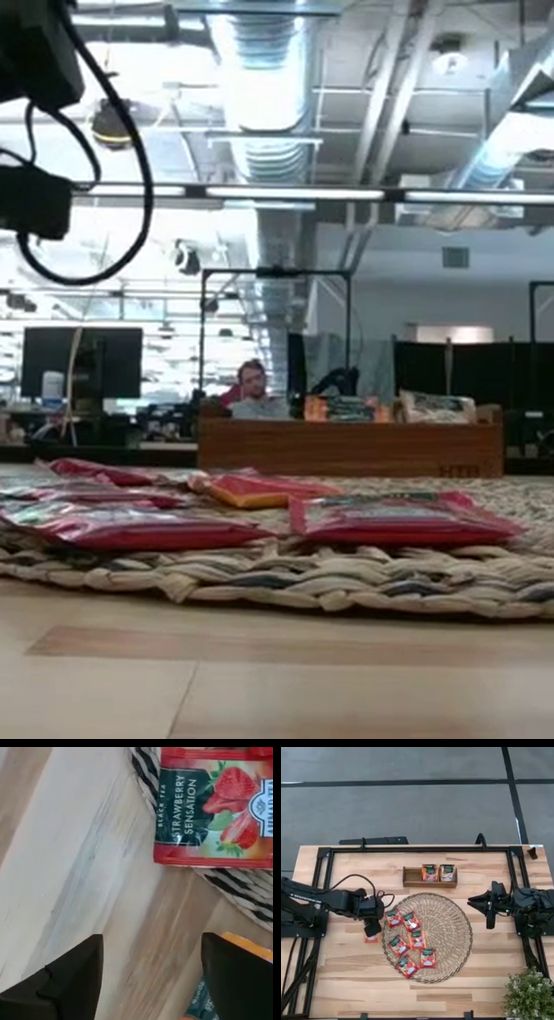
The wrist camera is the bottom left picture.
Question: Robot, how far forward along the approach axis is the red sachet seen at 226,808 from your fingertips?
Answer: Approximately 52 millimetres.

Question: how far left-right is the red sachet seen at 226,808 relative to the hand
Answer: Approximately 40 millimetres to the right.

